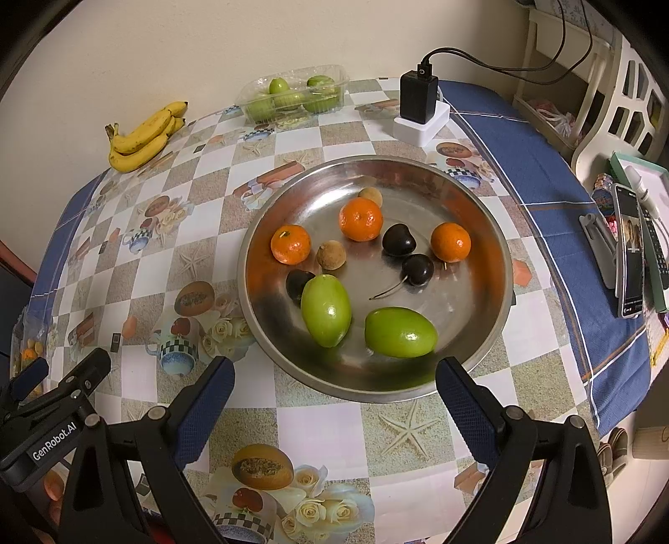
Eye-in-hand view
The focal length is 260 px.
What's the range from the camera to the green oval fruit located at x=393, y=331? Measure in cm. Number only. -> 17.0
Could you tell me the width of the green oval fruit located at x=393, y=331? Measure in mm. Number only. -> 35
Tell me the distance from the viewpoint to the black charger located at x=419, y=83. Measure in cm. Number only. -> 21.6
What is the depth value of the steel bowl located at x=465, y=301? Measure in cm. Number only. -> 19.9
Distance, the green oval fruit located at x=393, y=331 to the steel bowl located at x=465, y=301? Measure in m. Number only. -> 0.080
